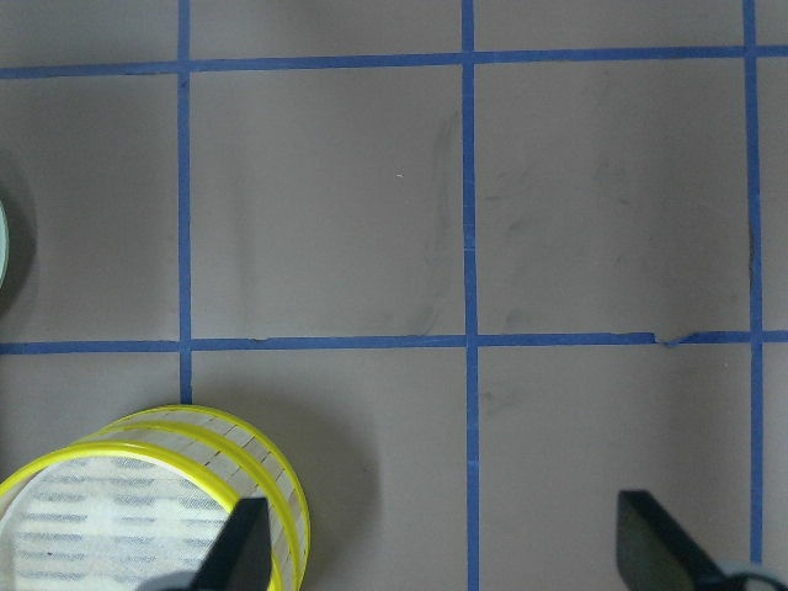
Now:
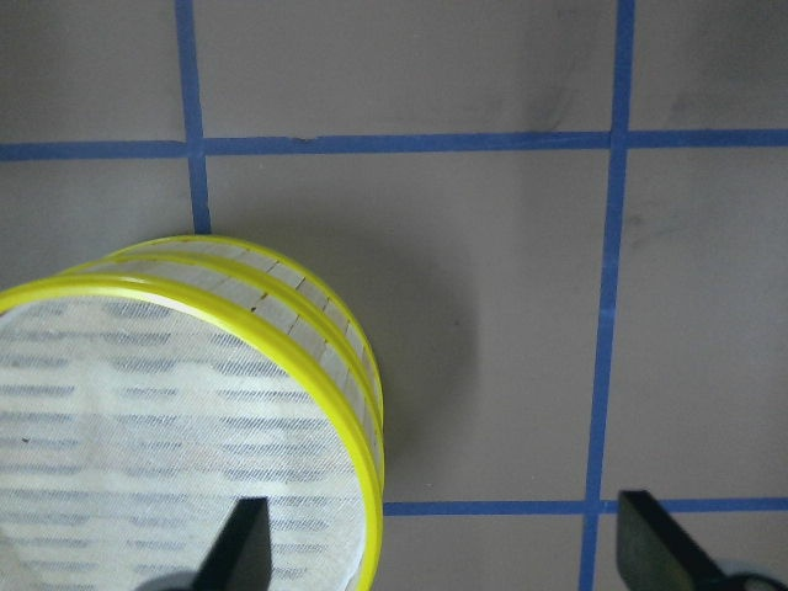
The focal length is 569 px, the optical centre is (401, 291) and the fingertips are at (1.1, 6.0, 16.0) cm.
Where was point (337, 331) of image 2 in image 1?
[269, 477]
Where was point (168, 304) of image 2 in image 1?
[152, 461]
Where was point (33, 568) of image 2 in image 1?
out of view
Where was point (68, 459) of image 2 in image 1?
[76, 568]
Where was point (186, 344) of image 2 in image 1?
[163, 486]
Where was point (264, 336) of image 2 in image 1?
[210, 483]
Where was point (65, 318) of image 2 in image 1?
[87, 468]
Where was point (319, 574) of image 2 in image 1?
out of view
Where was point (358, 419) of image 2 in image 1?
[273, 540]
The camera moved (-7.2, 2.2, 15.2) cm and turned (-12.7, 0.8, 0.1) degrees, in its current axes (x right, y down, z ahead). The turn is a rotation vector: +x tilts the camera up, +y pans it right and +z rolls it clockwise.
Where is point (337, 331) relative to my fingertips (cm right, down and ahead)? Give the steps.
Same point in image 1: (269, 477)
Lens distortion: small
Corrected for the turn = (269, 477) rotated by (12.7, -0.8, -0.1) degrees = (267, 345)
Parallax in x = 267 − 337 = -70 px
Pixels from centre = 267 − 401 = -134 px
Depth = (focal length × move right − pixels from centre × move ahead) ÷ parallax = (569 × (-7.2) − (-134) × 15.2) ÷ (-70) = (-4096.8 − (-2036.8)) ÷ (-70) = -2060 ÷ (-70) = 29.4 cm
Right of the camera = (x − centre x) × depth ÷ focal length = (337 − 401) × 29.4 ÷ 569 = -3.3 cm
Down from the camera = (y − centre y) × depth ÷ focal length = (331 − 291) × 29.4 ÷ 569 = 2.1 cm
Offset = (right, down, depth) − fingertips = (-3.3, 2.1, 29.4) − (1.1, 6.0, 16.0) = (-4.4, -3.9, 13.4) cm
Would the fingertips close on that exact spot? no
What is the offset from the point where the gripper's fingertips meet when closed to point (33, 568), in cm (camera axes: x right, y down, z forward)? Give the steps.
Same point in image 1: out of view, so can't triangulate
Depth by eye ≈ 29.2 cm
Right of the camera = (x − centre x) × depth ÷ focal length = (33 − 401) × 29.2 ÷ 569 = -18.9 cm
Down from the camera = (y − centre y) × depth ÷ focal length = (568 − 291) × 29.2 ÷ 569 = 14.2 cm
Offset = (right, down, depth) − fingertips = (-18.9, 14.2, 29.2) − (1.1, 6.0, 16.0) = (-20.0, 8.2, 13.2) cm
Would the fingertips close on that exact spot? no
